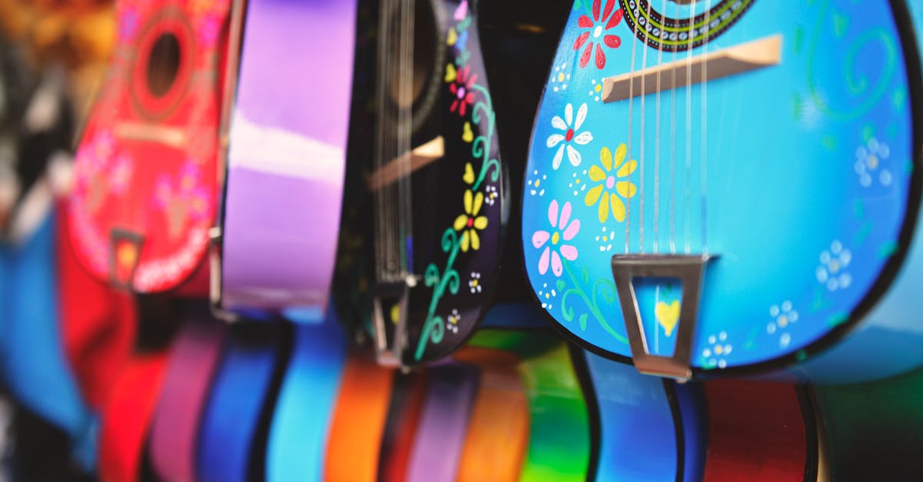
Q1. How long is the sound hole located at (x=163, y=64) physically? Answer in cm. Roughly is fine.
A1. Approximately 5 centimetres.

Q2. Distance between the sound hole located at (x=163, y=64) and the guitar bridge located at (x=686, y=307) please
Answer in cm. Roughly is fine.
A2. Approximately 57 centimetres.

